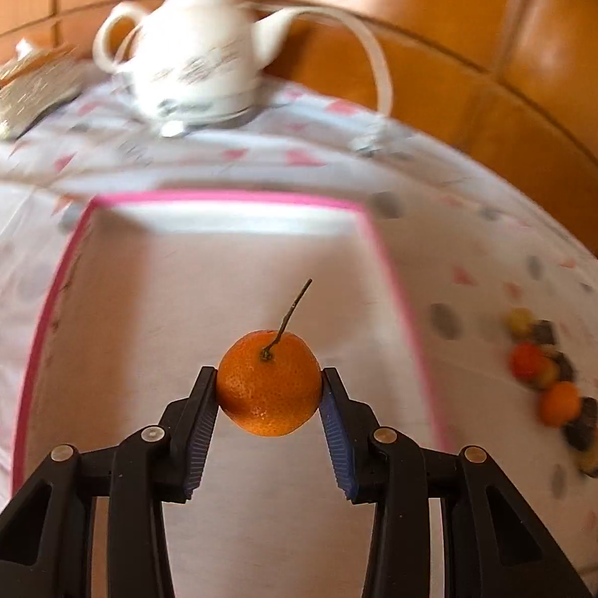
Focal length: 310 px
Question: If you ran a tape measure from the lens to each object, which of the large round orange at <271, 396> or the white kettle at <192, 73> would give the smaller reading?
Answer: The large round orange.

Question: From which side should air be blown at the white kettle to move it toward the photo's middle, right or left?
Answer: Left.

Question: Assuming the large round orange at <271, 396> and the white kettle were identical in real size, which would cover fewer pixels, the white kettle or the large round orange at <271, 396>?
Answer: The white kettle.

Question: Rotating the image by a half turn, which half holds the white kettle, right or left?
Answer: Right.

